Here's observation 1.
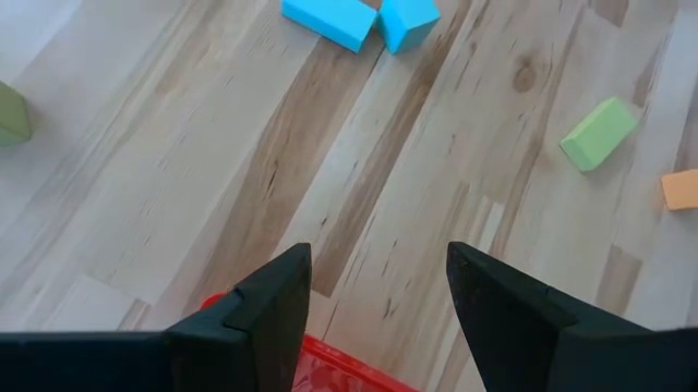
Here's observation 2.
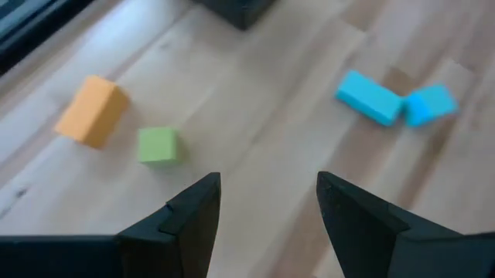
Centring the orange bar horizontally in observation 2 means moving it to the right.
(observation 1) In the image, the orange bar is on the right.
